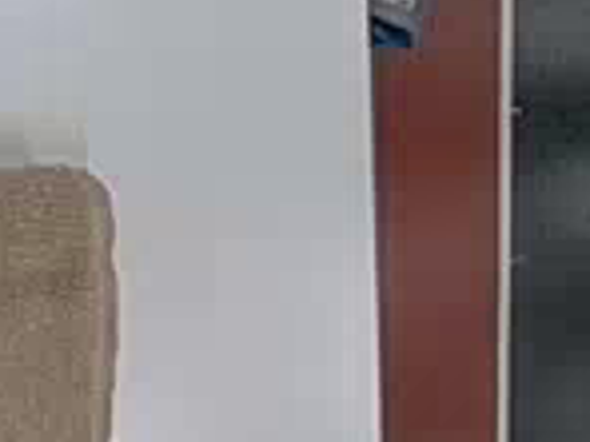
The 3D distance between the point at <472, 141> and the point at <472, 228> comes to 0.3 m.
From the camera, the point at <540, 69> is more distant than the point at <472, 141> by 0.5 m.
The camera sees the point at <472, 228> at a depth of 2.8 m.
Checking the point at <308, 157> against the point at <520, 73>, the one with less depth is the point at <308, 157>.
